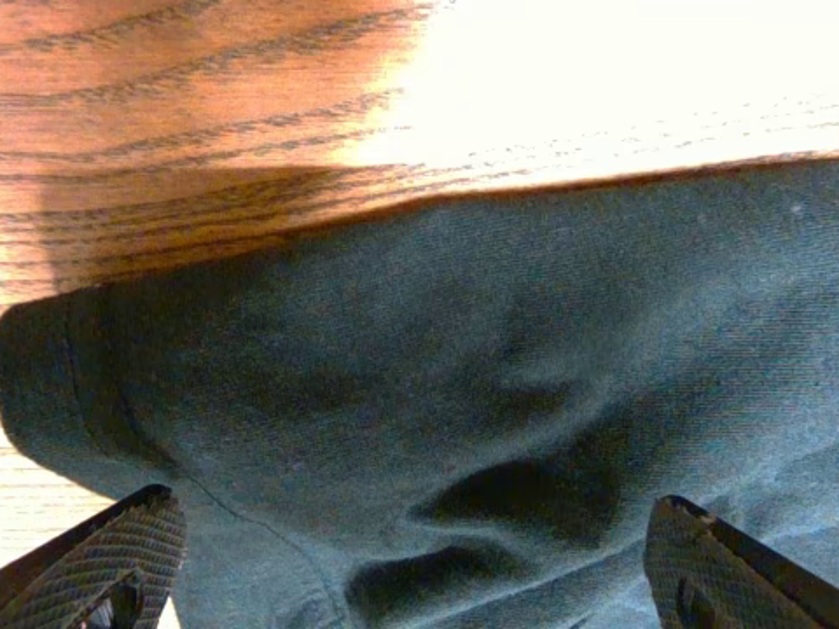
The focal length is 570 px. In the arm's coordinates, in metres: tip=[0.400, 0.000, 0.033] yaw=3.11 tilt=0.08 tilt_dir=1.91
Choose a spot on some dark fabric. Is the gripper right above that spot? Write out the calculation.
Dark fabric: at (420, 393)
Where the gripper would land: (407, 406)
Gap right in the image ≈ 0.003 m
Gap up in the image ≈ 0.003 m
Image right, in the arm's axes = (cos(yaw), sin(yaw)) = (cos(3.11), sin(3.11)) = (-1.000, 0.032)
Image up, in the arm's axes = (-sin(yaw), cos(yaw)) = (-0.032, -1.000)
Move = gap right × image right + gap up × image up = 0.003 × (-1.000, 0.032) + 0.003 × (-0.032, -1.000) = (-0.003, -0.003) m
New position = tip + move = (0.400, 0.000) + (-0.003, -0.003) = (0.397, -0.003) m
Length of the move = √((-0.003)² + (-0.003)²) = 0.004 m
Lined up (within 0.02 m)? 0.004 < 0.02, so yes
